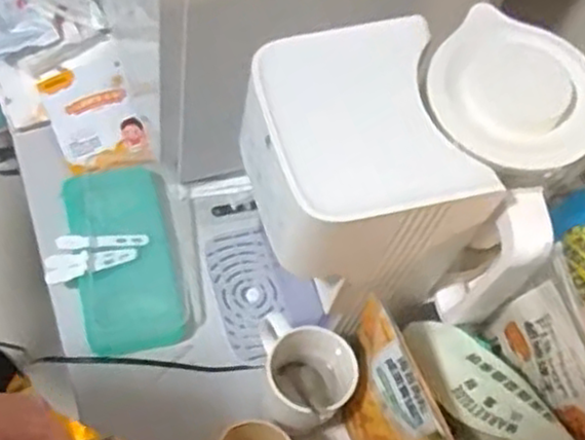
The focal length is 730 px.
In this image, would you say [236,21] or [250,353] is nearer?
[236,21]

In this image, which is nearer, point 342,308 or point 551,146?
point 551,146

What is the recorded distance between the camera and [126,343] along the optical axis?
717mm

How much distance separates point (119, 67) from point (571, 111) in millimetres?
508

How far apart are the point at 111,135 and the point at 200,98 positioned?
6.88 inches

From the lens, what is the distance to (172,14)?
608mm

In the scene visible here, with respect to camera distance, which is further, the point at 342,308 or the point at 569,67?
the point at 342,308

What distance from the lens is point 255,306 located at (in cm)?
75.8

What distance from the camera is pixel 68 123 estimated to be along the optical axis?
831mm

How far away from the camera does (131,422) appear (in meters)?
0.72

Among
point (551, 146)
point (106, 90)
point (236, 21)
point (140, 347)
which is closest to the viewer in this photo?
point (551, 146)

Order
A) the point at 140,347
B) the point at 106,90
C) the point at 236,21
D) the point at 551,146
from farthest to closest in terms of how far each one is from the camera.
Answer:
the point at 106,90
the point at 140,347
the point at 236,21
the point at 551,146

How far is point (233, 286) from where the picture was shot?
0.76m

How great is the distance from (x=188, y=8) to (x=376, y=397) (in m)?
0.35

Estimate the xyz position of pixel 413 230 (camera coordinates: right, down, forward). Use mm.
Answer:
(83, 10, 547)

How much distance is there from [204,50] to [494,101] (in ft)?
0.79

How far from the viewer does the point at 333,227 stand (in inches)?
20.30

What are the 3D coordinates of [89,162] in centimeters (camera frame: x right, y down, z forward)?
(-22.8, -6.4, 81.5)

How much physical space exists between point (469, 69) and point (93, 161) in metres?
0.41

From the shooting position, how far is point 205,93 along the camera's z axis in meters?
0.70

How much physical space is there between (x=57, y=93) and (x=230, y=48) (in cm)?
28.2

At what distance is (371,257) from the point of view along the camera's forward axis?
571 millimetres

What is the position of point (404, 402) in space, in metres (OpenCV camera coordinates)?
(0.089, 0.148, 0.597)
